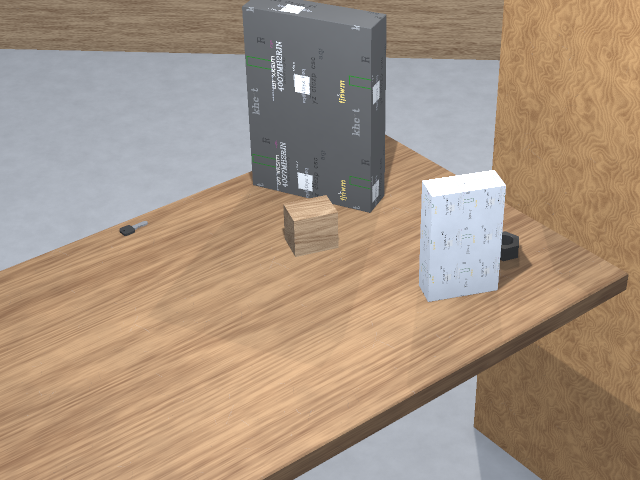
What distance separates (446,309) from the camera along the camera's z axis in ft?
4.91

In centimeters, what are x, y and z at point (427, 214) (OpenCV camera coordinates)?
(13.4, -3.2, 145.2)

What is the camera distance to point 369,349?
1434 mm

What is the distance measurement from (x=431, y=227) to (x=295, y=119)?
318 millimetres

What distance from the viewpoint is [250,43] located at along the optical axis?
162.8 centimetres

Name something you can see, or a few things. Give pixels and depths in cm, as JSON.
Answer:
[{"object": "block", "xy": [310, 225], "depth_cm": 158.3}]

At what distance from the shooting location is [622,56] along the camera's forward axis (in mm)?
1840

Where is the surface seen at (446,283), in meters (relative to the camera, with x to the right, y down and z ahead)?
(0.163, 0.056, 1.501)

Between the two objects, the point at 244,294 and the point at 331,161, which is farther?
the point at 331,161

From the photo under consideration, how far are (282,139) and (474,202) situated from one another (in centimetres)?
36.4

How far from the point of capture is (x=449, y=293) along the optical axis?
151.2 cm

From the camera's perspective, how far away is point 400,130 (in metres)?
3.69

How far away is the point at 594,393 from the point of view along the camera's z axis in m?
2.19

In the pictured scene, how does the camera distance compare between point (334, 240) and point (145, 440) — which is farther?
point (334, 240)

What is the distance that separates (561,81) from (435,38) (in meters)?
2.15

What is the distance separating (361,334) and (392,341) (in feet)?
0.13

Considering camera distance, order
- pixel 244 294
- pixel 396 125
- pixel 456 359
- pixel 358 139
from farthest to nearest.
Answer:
pixel 396 125 → pixel 358 139 → pixel 244 294 → pixel 456 359

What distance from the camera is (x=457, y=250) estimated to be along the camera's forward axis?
1.48 m
